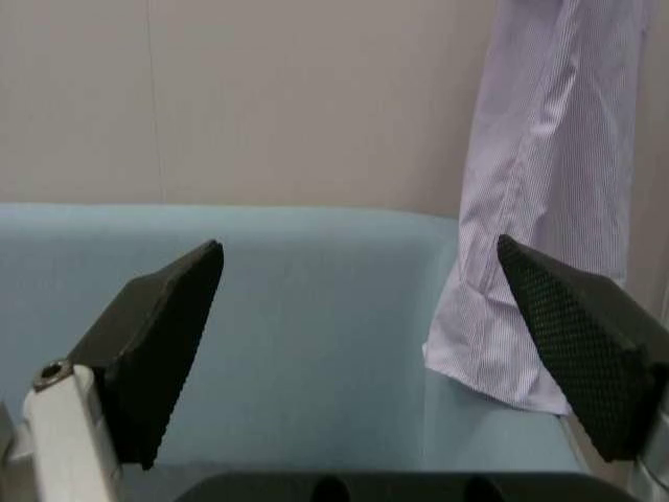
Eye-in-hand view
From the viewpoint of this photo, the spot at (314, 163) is 67 cm away.
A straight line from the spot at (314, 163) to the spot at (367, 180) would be 11 cm long.
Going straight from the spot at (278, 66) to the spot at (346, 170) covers 20 cm.
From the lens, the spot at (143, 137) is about 66 cm away.
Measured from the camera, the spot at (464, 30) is 63 cm away.
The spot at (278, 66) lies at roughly 64 cm from the camera.
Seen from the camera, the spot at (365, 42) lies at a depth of 63 cm.
